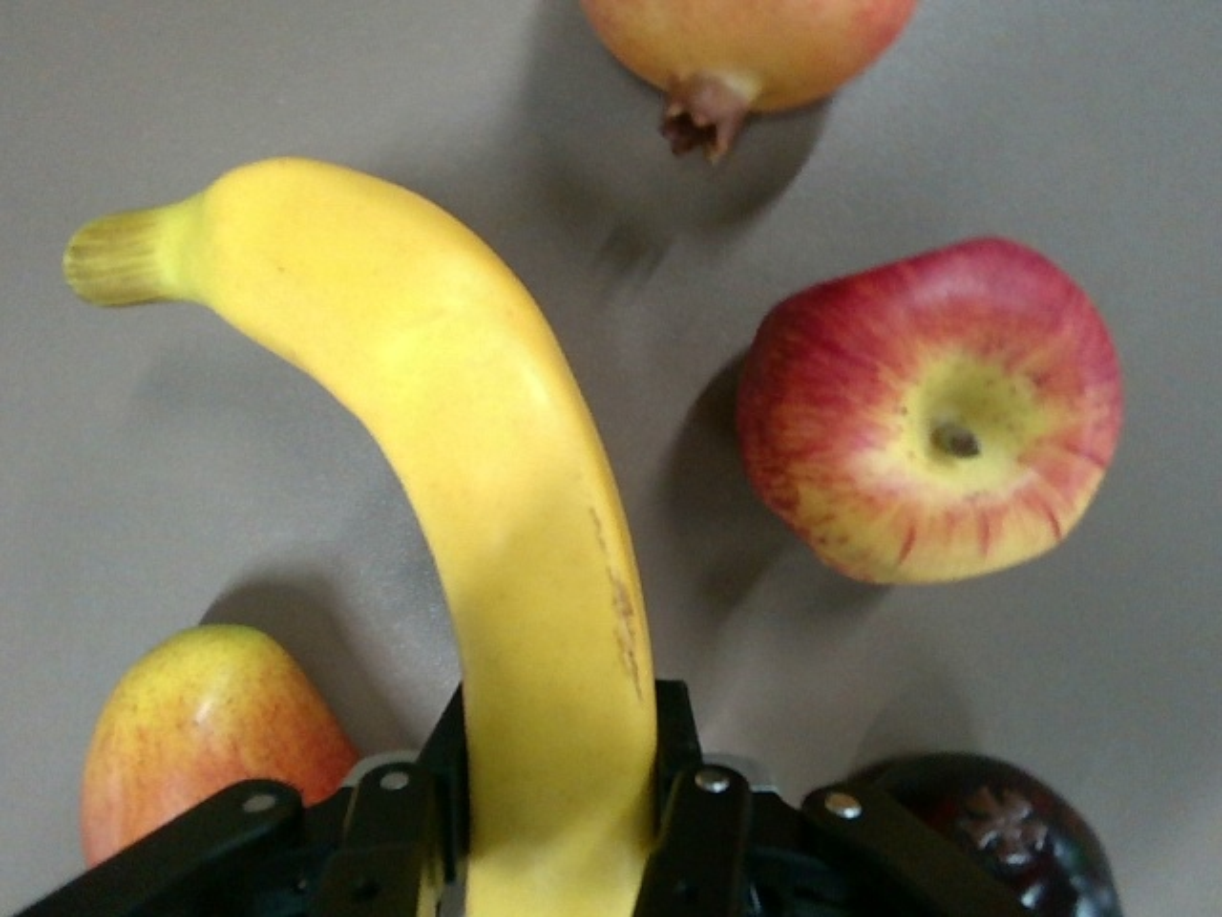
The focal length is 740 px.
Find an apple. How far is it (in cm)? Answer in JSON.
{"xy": [930, 402], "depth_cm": 13.3}
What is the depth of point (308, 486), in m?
0.198
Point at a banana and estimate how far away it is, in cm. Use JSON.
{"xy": [333, 266], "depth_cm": 11.1}
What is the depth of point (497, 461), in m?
0.111
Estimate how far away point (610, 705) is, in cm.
11.7
